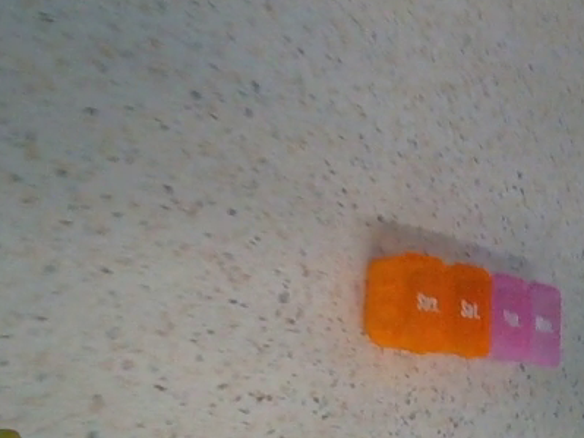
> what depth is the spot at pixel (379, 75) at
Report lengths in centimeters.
around 26.9 cm
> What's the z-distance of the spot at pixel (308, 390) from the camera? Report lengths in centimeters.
around 22.2 cm
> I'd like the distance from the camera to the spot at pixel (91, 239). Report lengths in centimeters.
around 18.6 cm
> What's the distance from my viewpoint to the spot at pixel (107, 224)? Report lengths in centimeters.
around 19.0 cm
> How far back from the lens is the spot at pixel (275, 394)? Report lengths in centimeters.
around 21.4 cm
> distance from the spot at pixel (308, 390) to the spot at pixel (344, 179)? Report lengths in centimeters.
around 9.0 cm
